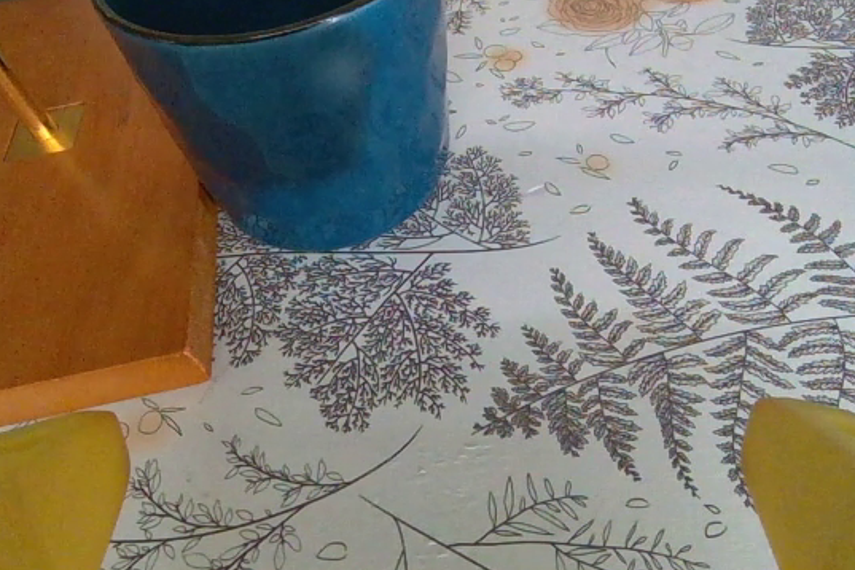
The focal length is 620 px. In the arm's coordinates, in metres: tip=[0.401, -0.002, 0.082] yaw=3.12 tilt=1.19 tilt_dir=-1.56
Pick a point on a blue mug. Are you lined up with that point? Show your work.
Blue mug: at (279, 50)
Going straight down, the gripper lands at: (462, 548)
Gap right in the picture ≈ -0.031 m
Gap up in the picture ≈ 0.080 m
Picture right, in the arm's axes = (cos(yaw), sin(yaw)) = (cos(3.12), sin(3.12)) = (-1.000, 0.022)
Picture up, in the arm's axes = (-sin(yaw), cos(yaw)) = (-0.022, -1.000)
Move = gap right * picture right + gap up * picture up = -0.031 * (-1.000, 0.022) + 0.080 * (-0.022, -1.000) = (0.029, -0.081) m
New position = tip + move = (0.401, -0.002) + (0.029, -0.081) = (0.430, -0.083) m
Distance to move = sqrt(0.029^2 + (-0.081)^2) = 0.086 m
Lined up (within 0.02 m)? 0.086 >= 0.02, so no
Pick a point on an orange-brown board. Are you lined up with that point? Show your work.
Orange-brown board: at (26, 234)
Going straight down, the gripper lands at: (462, 548)
Gap right in the picture ≈ -0.137 m
Gap up in the picture ≈ 0.093 m
Picture right, in the arm's axes = (cos(yaw), sin(yaw)) = (cos(3.12), sin(3.12)) = (-1.000, 0.022)
Picture up, in the arm's axes = (-sin(yaw), cos(yaw)) = (-0.022, -1.000)
Move = gap right * picture right + gap up * picture up = -0.137 * (-1.000, 0.022) + 0.093 * (-0.022, -1.000) = (0.135, -0.096) m
New position = tip + move = (0.401, -0.002) + (0.135, -0.096) = (0.536, -0.098) m
Distance to move = sqrt(0.135^2 + (-0.096)^2) = 0.166 m
Lined up (within 0.02 m)? 0.166 >= 0.02, so no
